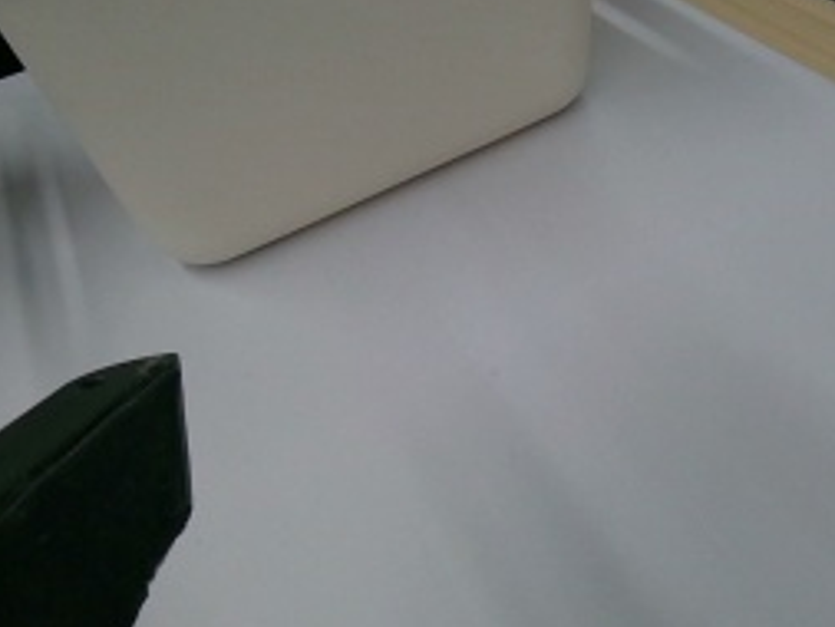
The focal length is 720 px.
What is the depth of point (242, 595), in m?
0.244
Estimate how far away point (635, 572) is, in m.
0.231
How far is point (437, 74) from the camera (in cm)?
32.0
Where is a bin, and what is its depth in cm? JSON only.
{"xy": [272, 67], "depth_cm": 28.0}
